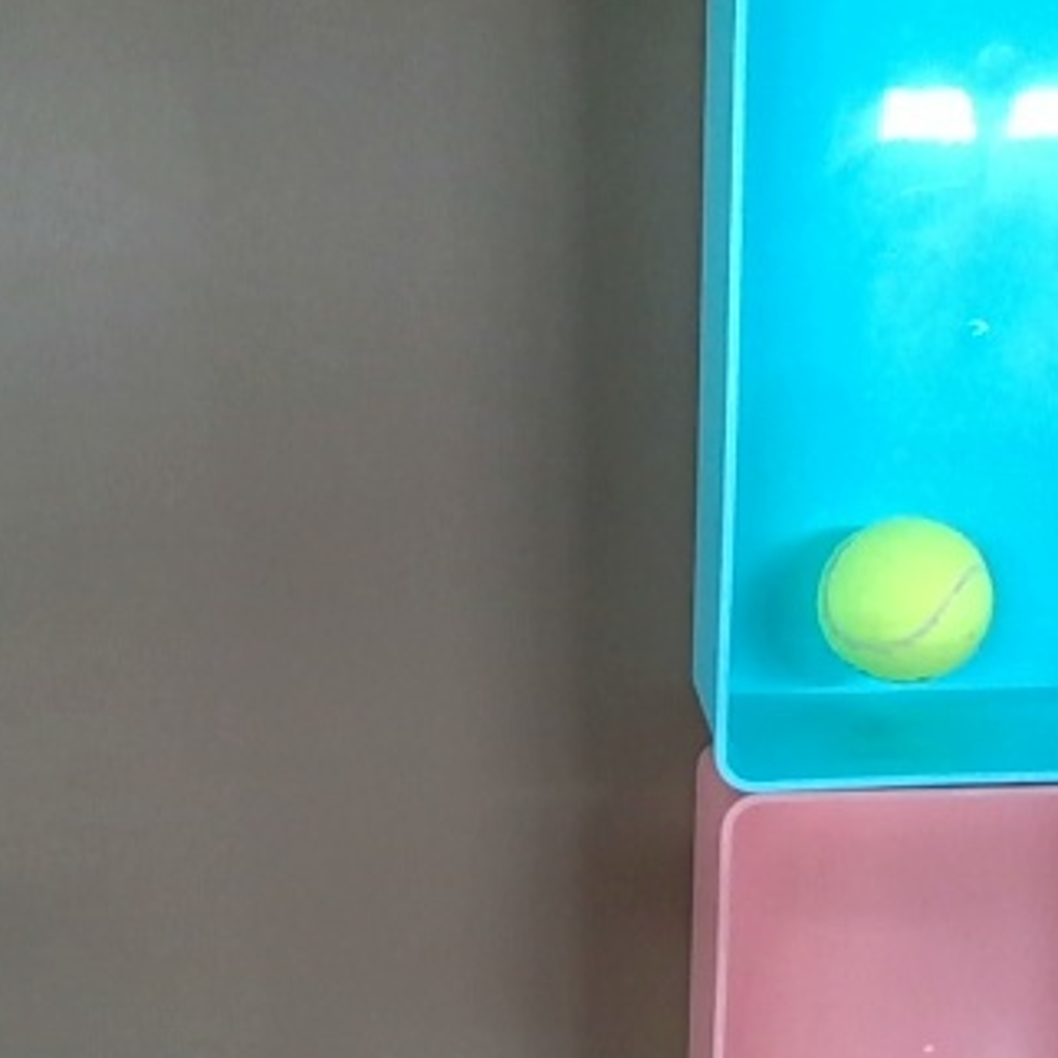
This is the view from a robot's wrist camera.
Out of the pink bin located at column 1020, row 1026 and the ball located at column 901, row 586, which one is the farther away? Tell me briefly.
I think the pink bin.

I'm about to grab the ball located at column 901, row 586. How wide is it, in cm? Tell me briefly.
Approximately 6.3 cm.

